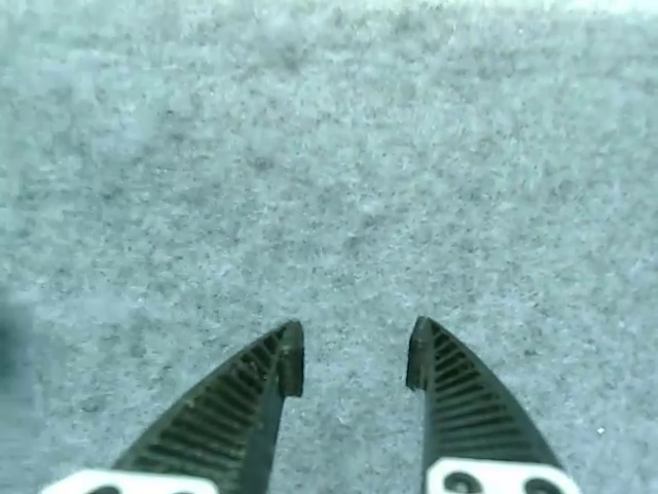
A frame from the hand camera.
Operator: Camera-to-surface at (116,439) range?
Robot: Approx. 14.5 centimetres.
Operator: Camera-to-surface at (193,327) range?
Robot: Approx. 14.7 centimetres.
Operator: Camera-to-surface at (40,167) range?
Robot: Approx. 14.5 centimetres.
Operator: Camera-to-surface at (497,282) range?
Robot: Approx. 15.1 centimetres.
Operator: Camera-to-surface at (559,270) range?
Robot: Approx. 15.2 centimetres.
Operator: Camera-to-surface at (502,425) range?
Robot: Approx. 8.9 centimetres.
